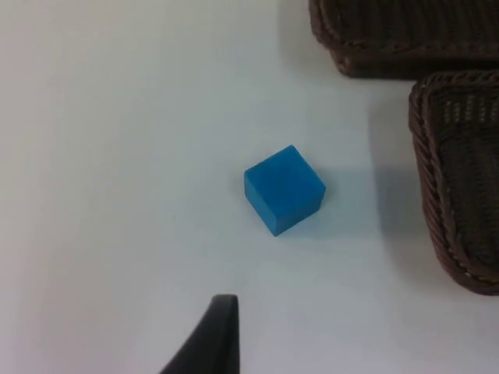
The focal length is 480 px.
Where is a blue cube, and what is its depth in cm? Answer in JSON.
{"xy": [284, 191], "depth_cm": 38.3}
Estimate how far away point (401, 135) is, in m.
0.457
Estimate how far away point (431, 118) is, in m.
0.409
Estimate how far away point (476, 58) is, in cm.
41.7
